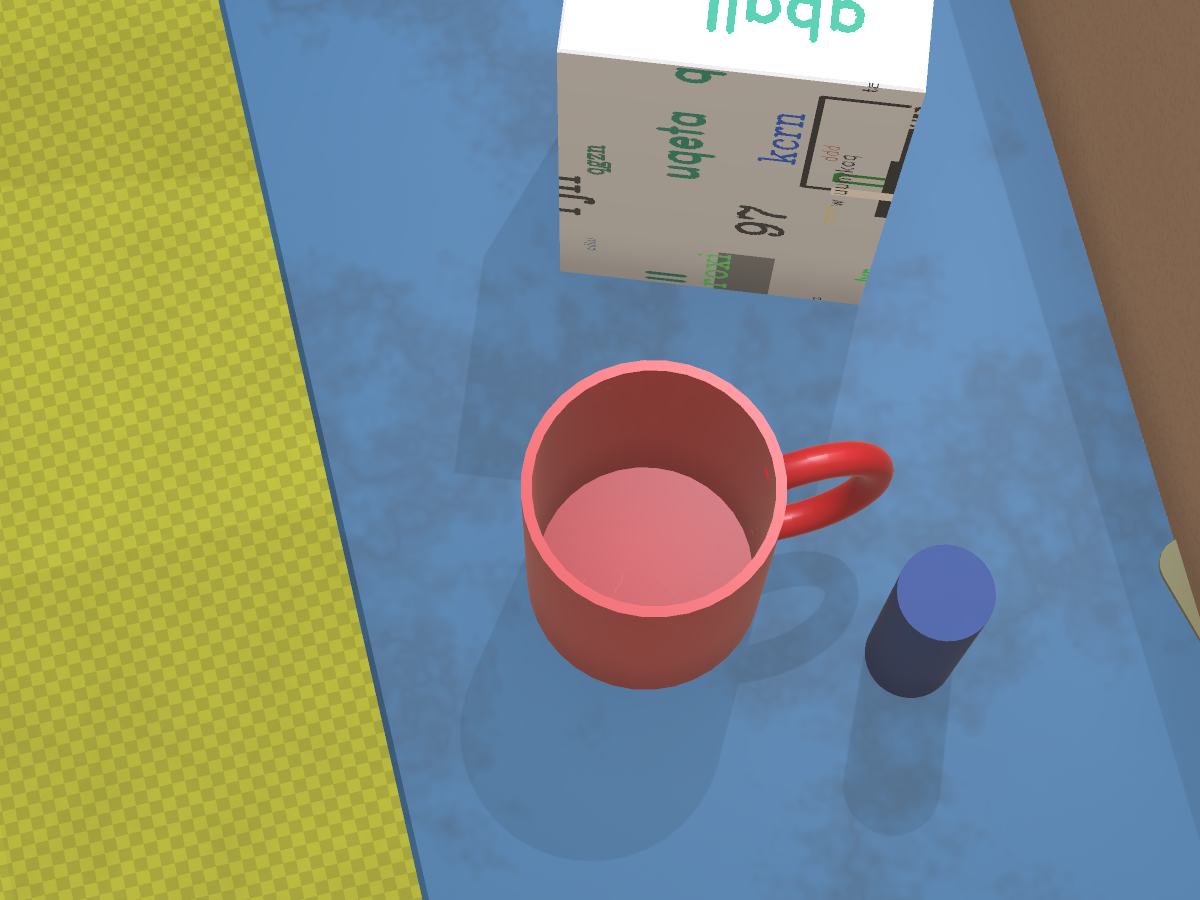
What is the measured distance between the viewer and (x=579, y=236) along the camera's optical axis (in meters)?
0.799

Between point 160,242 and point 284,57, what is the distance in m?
0.876

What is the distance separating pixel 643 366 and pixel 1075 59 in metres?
0.186

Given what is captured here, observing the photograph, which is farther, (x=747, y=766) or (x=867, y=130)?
(x=747, y=766)

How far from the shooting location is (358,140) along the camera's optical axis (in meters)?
0.844

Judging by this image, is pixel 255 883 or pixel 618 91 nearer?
pixel 618 91

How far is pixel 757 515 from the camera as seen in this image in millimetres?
767

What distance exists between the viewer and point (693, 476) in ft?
2.644

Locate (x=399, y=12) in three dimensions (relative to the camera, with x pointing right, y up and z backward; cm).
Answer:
(-6.6, 14.4, -85.6)

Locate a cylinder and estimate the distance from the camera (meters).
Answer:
[929, 620], 0.716 meters

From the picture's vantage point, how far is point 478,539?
0.807 m

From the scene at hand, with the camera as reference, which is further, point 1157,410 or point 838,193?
point 1157,410

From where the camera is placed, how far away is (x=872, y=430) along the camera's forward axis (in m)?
0.818

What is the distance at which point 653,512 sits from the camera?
80.5cm

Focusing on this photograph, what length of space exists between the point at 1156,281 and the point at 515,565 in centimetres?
21.2

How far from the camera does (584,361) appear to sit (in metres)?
0.823

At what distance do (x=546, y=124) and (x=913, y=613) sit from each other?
0.736 feet

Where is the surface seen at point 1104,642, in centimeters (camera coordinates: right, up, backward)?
(15.5, -5.9, -79.9)
